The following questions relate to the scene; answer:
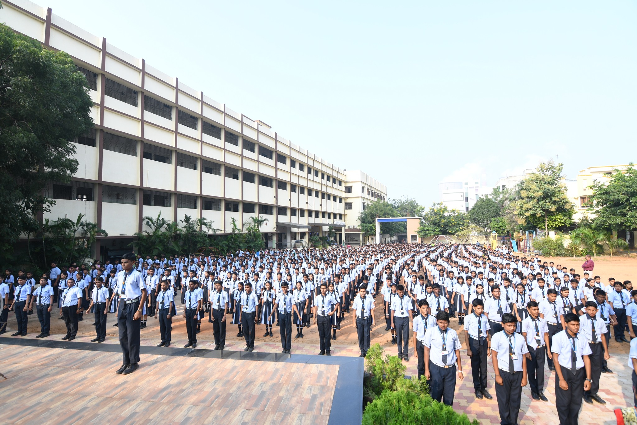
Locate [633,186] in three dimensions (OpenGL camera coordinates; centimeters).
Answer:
(2092, 174, -2081)

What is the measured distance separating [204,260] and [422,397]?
12930mm

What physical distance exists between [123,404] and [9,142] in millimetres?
9522

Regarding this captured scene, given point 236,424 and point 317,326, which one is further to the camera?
point 317,326

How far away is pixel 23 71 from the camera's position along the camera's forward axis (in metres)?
9.62

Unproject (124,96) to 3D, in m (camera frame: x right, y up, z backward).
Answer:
(-10.67, 6.39, -17.25)

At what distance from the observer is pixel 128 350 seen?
14.7 ft

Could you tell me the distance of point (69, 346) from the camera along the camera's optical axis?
5613mm

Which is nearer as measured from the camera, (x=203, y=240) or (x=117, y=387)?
(x=117, y=387)

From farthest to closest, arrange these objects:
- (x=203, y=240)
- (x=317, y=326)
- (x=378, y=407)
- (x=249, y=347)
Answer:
(x=203, y=240) → (x=317, y=326) → (x=249, y=347) → (x=378, y=407)

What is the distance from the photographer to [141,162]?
56.0 feet

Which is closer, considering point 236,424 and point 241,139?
point 236,424

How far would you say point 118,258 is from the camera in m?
16.9

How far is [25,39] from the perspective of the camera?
10273mm

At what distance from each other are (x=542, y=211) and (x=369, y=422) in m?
29.1

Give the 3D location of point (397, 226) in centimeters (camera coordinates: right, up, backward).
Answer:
(1289, -228, -5097)

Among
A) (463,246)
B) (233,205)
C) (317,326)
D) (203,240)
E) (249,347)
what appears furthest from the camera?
(463,246)

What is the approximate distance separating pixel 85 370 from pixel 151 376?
109cm

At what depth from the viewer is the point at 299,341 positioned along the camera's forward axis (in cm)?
772

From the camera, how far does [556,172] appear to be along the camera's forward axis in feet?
84.5

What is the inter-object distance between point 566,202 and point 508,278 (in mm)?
22629

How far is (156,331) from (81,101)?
9.58 meters

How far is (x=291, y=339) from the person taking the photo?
24.0ft
